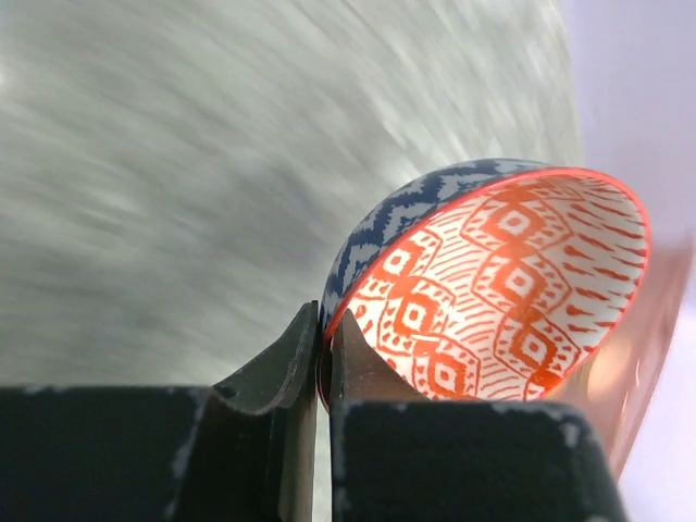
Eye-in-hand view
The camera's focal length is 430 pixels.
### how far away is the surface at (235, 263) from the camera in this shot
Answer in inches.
9 in.

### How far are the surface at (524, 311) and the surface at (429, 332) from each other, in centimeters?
4 cm.

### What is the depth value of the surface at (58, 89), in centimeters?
16 cm.

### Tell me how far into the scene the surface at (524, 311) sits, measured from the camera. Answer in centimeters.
18 cm.

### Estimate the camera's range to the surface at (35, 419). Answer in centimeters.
3 cm.

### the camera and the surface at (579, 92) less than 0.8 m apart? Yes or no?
Yes.

